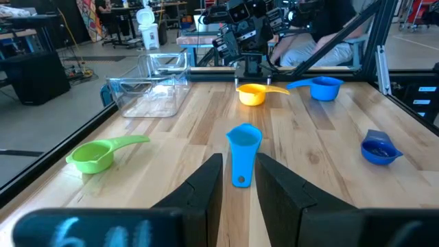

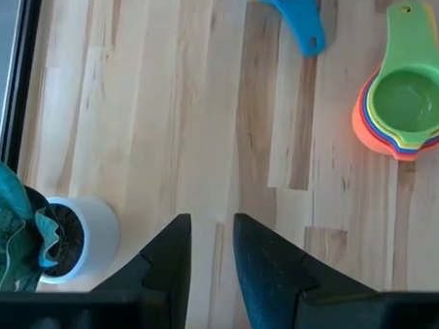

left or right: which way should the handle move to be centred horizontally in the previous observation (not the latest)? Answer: right
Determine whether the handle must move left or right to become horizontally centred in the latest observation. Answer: left
